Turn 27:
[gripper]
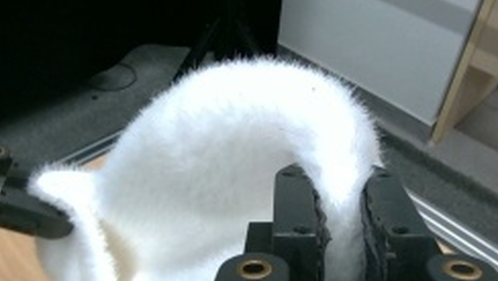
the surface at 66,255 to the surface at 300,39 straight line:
1.62 m
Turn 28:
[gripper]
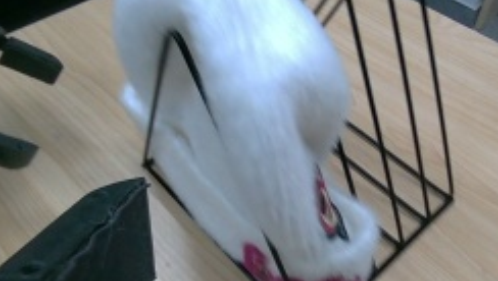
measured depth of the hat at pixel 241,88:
0.17 m
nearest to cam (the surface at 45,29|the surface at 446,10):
the surface at 45,29
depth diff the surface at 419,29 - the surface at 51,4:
-1.07 m
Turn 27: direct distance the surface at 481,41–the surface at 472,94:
0.33 m
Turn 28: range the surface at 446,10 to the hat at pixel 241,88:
1.51 m
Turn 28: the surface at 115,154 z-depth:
0.38 m
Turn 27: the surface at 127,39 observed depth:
1.69 m
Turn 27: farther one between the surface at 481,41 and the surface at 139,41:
the surface at 139,41
